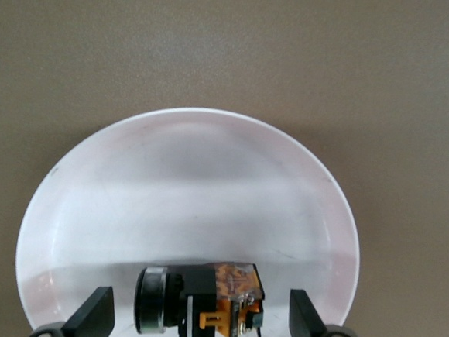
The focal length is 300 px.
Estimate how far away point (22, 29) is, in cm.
14.3
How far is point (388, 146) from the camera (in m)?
0.172
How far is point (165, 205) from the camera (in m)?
0.170
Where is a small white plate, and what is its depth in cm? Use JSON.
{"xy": [176, 185], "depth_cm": 16.7}
